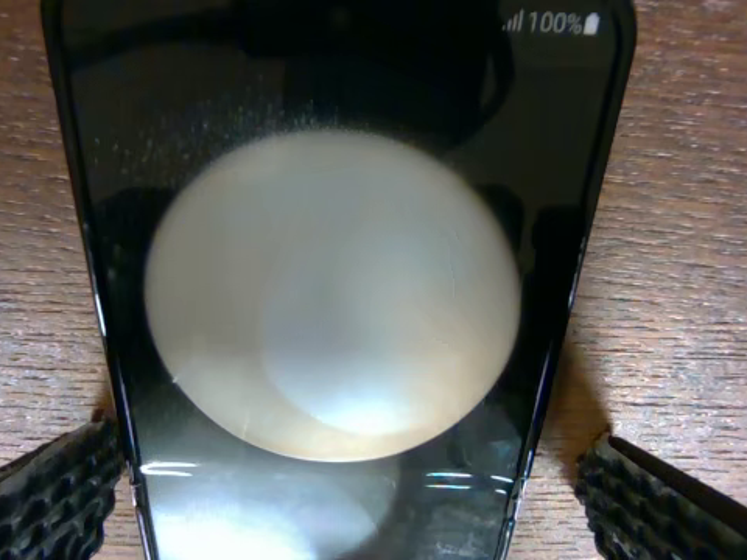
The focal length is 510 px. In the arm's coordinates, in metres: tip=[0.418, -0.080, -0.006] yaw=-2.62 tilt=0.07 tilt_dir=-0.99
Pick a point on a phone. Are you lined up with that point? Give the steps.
Phone: at (481, 80)
Going straight down, the gripper lands at: (355, 459)
Error right in the picture: about 0.017 m
Error up in the picture: about 0.068 m
Picture right, in the arm's axes = (cos(yaw), sin(yaw)) = (cos(-2.62), sin(-2.62)) = (-0.867, -0.498)
Picture up, in the arm's axes = (-sin(yaw), cos(yaw)) = (0.498, -0.867)
Move = error right * picture right + error up * picture up = 0.017 * (-0.867, -0.498) + 0.068 * (0.498, -0.867) = (0.019, -0.067) m
Target = tip + move = (0.418, -0.080) + (0.019, -0.067) = (0.437, -0.147) m
Length of the move = sqrt(0.019^2 + (-0.067)^2) = 0.070 m
Lined up (within 0.02 m)? 0.070 >= 0.02, so no
